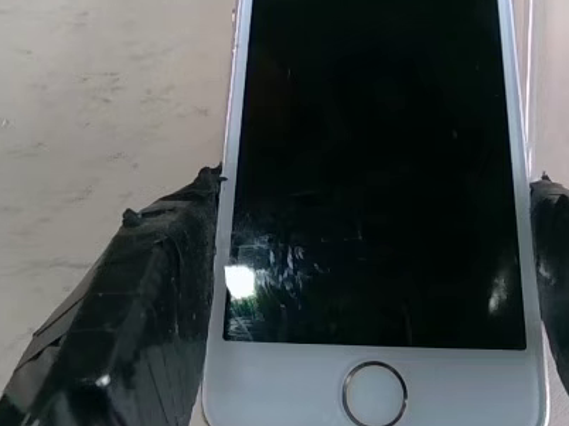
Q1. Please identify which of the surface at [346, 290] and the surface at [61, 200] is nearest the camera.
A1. surface at [346, 290]

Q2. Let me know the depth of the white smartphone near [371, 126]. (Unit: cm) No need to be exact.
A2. 10

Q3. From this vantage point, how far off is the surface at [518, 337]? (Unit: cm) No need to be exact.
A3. 9

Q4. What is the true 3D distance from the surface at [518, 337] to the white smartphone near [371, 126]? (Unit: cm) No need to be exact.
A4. 4

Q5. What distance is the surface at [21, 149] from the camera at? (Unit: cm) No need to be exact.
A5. 12

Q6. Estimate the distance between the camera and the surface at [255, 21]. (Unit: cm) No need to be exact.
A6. 11

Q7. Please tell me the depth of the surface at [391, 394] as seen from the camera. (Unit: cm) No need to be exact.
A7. 9

